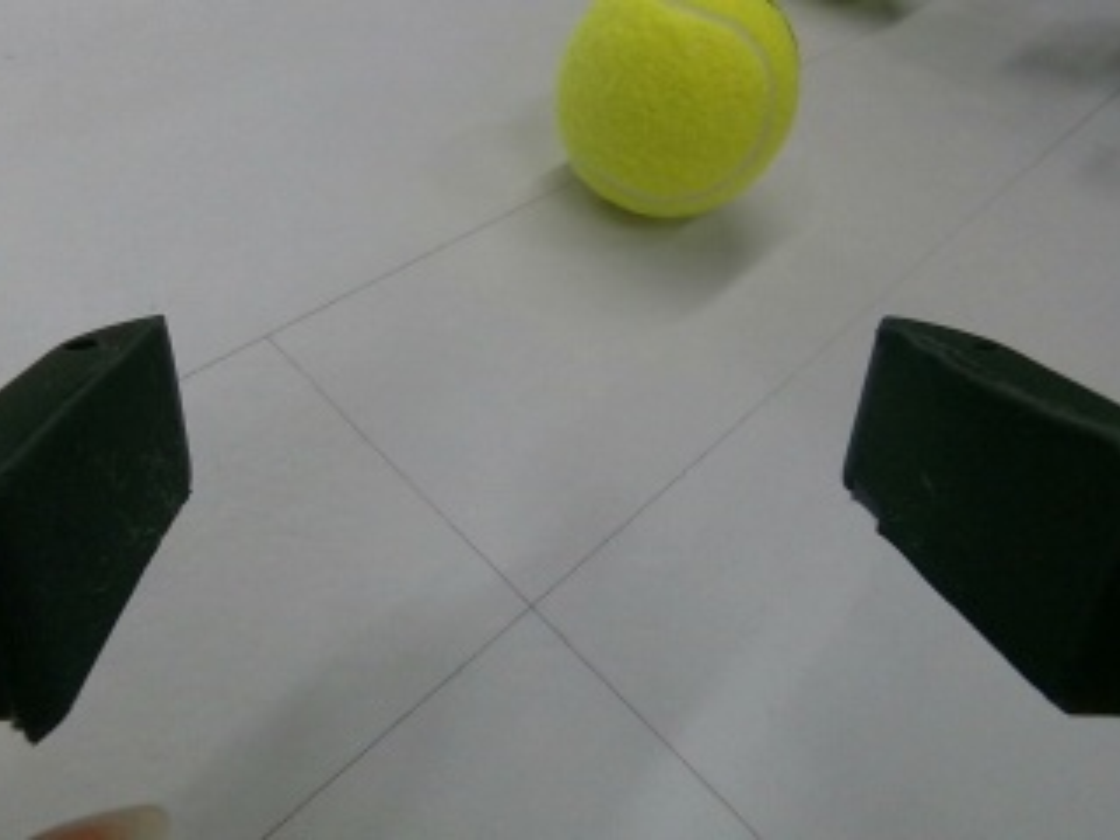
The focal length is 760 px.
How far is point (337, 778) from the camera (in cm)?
12.7
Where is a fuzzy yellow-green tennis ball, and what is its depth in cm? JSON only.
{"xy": [677, 92], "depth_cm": 18.7}
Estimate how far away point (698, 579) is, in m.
0.158
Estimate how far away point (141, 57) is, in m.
0.265
